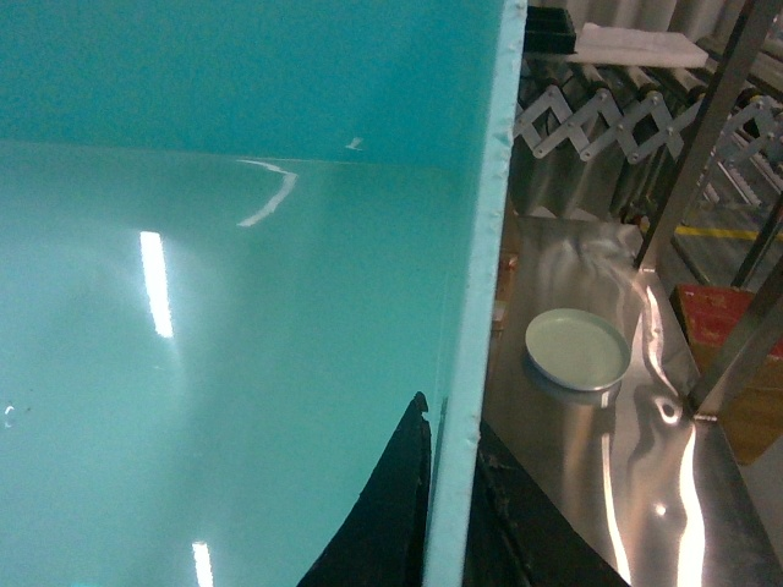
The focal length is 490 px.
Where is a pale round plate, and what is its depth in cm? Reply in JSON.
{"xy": [578, 349], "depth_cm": 92.3}
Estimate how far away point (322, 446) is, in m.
0.156
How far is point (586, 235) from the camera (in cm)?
122.2
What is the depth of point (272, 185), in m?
0.185
